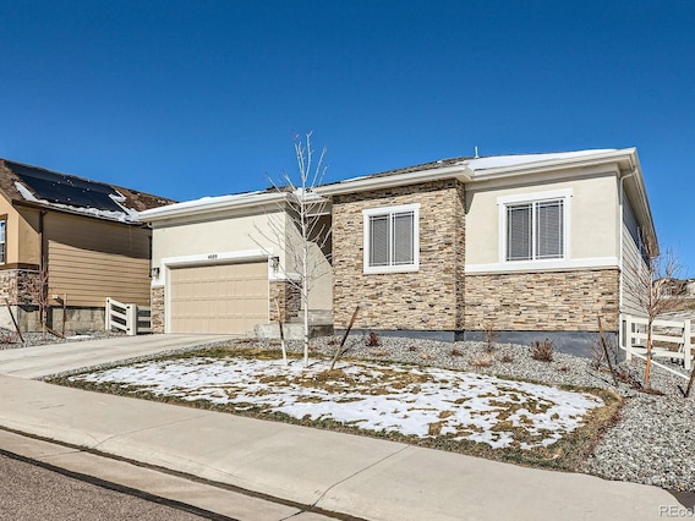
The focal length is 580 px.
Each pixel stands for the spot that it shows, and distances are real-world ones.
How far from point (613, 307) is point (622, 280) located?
1.47m

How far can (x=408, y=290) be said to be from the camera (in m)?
15.5

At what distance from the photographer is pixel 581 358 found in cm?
1329

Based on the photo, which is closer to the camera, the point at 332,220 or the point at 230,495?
the point at 230,495

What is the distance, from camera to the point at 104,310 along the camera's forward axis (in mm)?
22434

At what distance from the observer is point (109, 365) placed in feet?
42.0

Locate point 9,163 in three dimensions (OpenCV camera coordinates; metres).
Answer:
(-13.14, -3.78, 22.60)

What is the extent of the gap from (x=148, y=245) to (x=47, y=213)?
4.52 metres

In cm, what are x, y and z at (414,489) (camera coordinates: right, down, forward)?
(62, 213, 542)

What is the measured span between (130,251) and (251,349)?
11672 millimetres

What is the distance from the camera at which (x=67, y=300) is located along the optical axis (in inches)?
828

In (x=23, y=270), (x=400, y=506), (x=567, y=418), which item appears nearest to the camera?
(x=400, y=506)

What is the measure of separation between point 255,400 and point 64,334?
40.2 ft

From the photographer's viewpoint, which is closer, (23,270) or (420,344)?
(420,344)

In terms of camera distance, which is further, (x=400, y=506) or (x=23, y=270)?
(x=23, y=270)

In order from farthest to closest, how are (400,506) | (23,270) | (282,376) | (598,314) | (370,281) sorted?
(23,270), (370,281), (598,314), (282,376), (400,506)

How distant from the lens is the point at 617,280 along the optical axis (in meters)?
13.6

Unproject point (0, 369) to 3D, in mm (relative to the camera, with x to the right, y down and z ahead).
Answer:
(-7422, 2343, 12446)

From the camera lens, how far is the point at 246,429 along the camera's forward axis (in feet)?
24.5

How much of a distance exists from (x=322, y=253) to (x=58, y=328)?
9942 millimetres

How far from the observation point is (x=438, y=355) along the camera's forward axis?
1320cm

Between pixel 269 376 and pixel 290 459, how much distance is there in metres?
4.50

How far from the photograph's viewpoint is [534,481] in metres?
5.64
